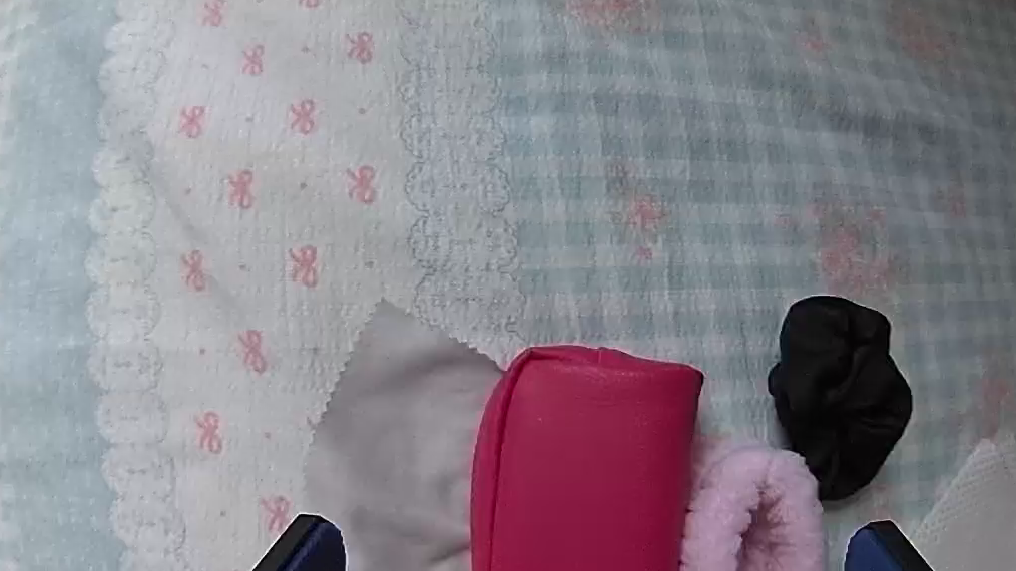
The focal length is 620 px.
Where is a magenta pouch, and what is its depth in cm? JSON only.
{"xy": [583, 500], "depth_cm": 18.4}
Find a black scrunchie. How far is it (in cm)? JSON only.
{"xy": [844, 405], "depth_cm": 20.3}
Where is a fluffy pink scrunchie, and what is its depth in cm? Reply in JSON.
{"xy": [753, 565], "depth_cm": 19.2}
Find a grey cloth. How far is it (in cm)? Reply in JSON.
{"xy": [398, 500], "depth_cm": 20.7}
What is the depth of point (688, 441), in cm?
19.5
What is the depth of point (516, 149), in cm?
22.6
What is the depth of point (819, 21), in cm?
25.9
